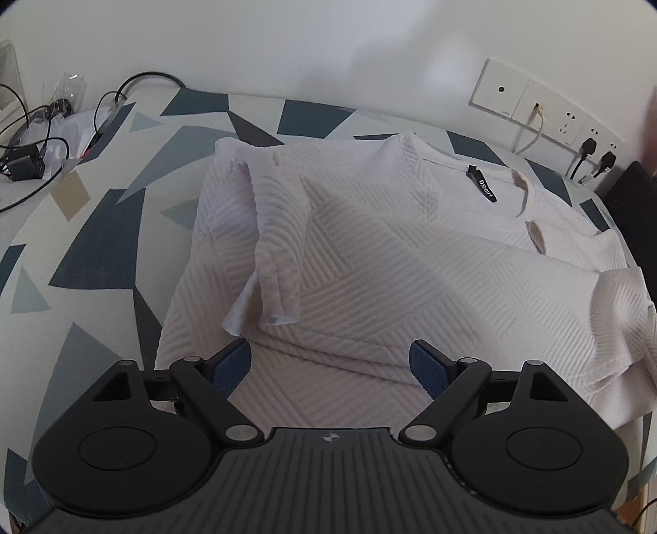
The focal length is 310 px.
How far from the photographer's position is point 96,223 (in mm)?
244

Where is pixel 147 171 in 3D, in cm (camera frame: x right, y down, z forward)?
(-21.0, -11.4, 29.3)

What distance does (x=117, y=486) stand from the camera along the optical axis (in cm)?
3.6

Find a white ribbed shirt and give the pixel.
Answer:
(369, 263)

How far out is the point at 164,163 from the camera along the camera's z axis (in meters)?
0.30

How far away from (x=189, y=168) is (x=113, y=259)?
0.13 metres

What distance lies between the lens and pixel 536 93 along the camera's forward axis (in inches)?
14.88

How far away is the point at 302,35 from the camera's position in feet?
1.14

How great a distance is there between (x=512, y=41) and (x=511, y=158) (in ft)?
0.72

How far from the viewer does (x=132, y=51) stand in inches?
12.70

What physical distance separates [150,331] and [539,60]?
2.080 feet

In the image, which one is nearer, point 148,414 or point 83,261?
point 148,414

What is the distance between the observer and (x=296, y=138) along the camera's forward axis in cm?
35.8

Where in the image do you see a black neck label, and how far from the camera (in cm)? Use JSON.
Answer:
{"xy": [485, 189], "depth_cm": 36.0}

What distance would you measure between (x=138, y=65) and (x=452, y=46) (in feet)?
1.64

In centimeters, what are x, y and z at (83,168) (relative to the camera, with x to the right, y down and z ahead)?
(-31.8, -13.3, 28.4)

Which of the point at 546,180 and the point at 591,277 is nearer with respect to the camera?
the point at 591,277

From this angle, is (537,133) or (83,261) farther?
(537,133)

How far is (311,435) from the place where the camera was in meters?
0.06
